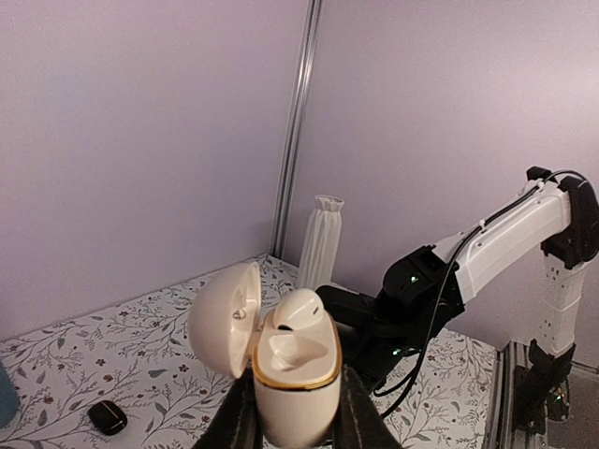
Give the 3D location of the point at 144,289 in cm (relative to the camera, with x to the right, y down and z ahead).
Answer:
(-33.2, 15.2, 63.4)

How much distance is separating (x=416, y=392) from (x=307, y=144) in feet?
2.276

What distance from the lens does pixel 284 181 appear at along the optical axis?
94.0cm

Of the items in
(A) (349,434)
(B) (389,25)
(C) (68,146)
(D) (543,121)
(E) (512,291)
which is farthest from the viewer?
(B) (389,25)

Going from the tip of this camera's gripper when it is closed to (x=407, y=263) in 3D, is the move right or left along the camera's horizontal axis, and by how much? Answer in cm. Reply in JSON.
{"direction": "right", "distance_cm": 11.9}

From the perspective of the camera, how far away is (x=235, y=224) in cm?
83.0

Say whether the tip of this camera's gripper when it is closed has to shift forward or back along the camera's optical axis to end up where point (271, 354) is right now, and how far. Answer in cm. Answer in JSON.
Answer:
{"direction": "back", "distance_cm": 2.1}

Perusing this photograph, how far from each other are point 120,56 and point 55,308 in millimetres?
468

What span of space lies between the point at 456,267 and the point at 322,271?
48.3 cm

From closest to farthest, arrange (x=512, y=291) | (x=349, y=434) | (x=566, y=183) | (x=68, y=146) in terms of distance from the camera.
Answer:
1. (x=349, y=434)
2. (x=566, y=183)
3. (x=68, y=146)
4. (x=512, y=291)

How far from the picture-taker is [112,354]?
442 mm

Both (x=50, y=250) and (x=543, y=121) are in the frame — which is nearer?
(x=50, y=250)

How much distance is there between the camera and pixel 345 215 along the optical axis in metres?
0.867

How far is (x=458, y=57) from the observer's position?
0.627 metres

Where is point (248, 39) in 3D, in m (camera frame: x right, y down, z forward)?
(-0.113, -0.425, 0.665)

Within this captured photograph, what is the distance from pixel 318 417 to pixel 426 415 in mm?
496

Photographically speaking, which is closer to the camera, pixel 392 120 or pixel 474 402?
pixel 474 402

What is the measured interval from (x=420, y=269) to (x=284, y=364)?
26.8 centimetres

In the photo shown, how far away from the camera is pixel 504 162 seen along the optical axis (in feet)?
2.019

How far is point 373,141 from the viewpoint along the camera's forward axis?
789 millimetres

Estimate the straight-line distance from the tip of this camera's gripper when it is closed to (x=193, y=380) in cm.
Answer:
43.3

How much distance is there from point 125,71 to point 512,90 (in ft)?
2.619

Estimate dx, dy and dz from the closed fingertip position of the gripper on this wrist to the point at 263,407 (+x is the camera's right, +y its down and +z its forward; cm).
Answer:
(-0.8, -0.8, -2.8)

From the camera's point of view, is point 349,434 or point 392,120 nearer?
point 349,434

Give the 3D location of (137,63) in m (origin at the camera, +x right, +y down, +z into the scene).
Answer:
(-0.284, -0.280, 0.474)

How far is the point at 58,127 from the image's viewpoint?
0.396m

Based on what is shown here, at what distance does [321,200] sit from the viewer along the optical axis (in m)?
0.717
